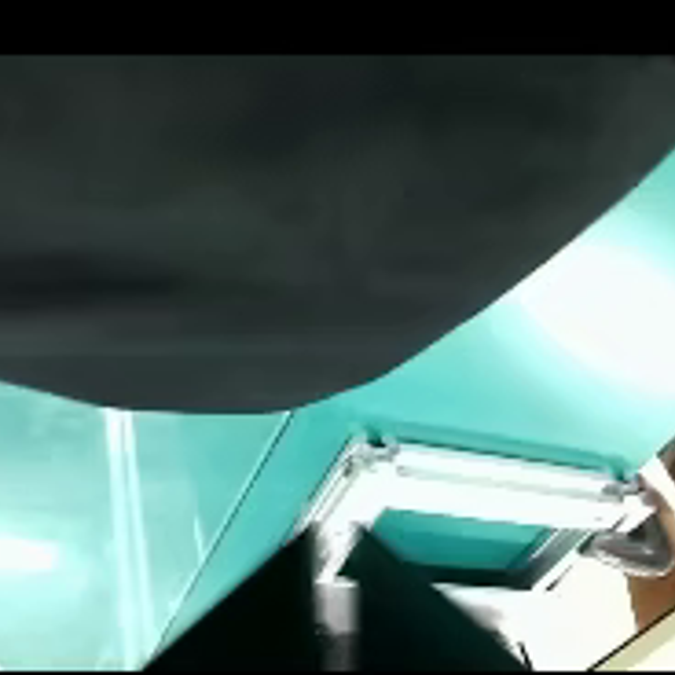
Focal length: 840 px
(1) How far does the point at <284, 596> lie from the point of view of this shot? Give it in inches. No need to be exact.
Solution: Around 5 in.
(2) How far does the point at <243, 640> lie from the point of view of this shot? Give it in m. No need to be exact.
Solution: Around 0.11 m.
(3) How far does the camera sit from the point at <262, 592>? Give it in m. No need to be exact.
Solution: Around 0.13 m.
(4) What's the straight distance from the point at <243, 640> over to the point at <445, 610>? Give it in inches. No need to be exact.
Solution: Around 1 in.
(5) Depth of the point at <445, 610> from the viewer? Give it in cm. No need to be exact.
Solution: Around 12 cm.
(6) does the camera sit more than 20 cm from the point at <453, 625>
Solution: No.
